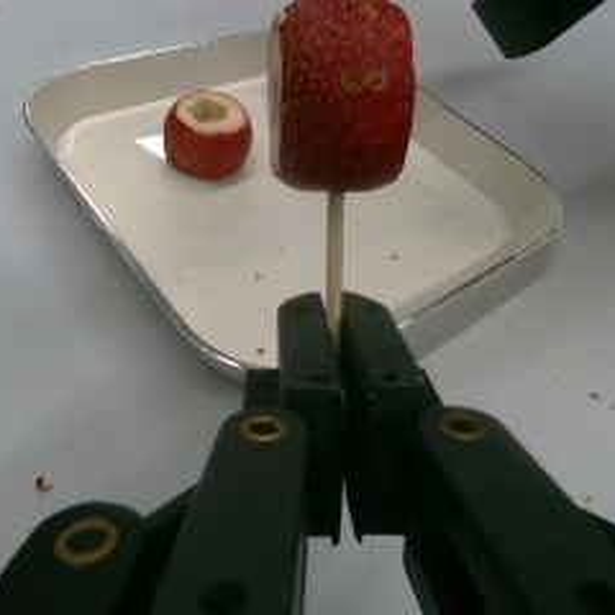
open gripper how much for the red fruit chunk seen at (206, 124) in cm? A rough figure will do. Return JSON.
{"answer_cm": 3}
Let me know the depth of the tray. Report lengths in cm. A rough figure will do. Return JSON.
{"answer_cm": 18}
